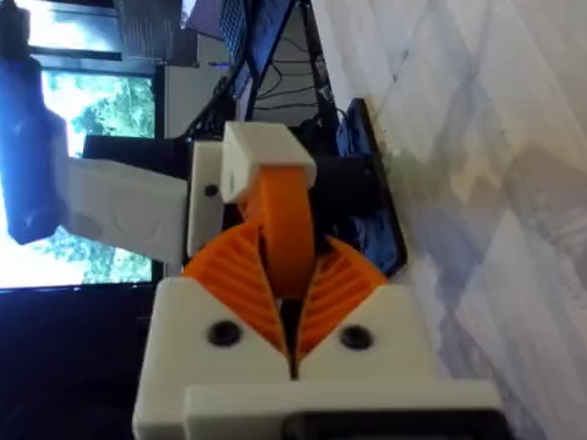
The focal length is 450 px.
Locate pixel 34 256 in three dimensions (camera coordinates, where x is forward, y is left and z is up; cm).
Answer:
(251.1, 147.0, -20.5)

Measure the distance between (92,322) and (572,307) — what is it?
1.784m

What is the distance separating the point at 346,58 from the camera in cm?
54.0

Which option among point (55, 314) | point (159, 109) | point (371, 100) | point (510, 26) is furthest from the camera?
point (159, 109)

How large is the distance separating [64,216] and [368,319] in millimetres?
231

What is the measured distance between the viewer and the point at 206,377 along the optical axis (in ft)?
0.433

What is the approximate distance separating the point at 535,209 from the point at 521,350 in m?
0.086

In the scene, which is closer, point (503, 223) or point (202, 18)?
point (503, 223)

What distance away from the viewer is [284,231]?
7.23 inches

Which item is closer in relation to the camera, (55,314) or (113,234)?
(113,234)

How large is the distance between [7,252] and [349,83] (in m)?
2.576

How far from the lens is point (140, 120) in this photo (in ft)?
9.752

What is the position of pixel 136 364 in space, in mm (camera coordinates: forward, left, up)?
(1669, 589, -542)

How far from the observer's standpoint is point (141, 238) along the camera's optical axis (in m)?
0.283

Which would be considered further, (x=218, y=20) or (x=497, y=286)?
(x=218, y=20)

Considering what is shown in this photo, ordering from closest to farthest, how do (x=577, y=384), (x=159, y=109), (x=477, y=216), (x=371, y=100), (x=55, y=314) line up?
1. (x=577, y=384)
2. (x=477, y=216)
3. (x=371, y=100)
4. (x=55, y=314)
5. (x=159, y=109)

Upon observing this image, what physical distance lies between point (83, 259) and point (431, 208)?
2598mm

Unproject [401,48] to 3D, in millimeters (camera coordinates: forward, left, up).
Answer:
(413, -100, 159)

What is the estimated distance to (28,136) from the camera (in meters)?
0.265

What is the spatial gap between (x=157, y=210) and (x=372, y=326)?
0.167 meters

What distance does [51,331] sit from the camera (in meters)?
1.652

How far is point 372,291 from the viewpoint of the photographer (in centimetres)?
16.6

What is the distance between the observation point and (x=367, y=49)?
0.485m
